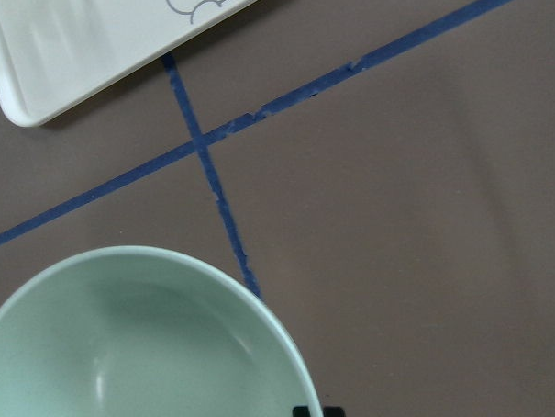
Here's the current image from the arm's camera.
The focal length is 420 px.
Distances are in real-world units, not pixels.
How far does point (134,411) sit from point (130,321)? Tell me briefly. Just about 3.9 centimeters.
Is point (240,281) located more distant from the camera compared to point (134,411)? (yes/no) yes
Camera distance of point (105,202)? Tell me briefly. I'd estimate 37.2 centimeters.
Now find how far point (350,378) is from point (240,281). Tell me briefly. It's about 10.9 centimeters.
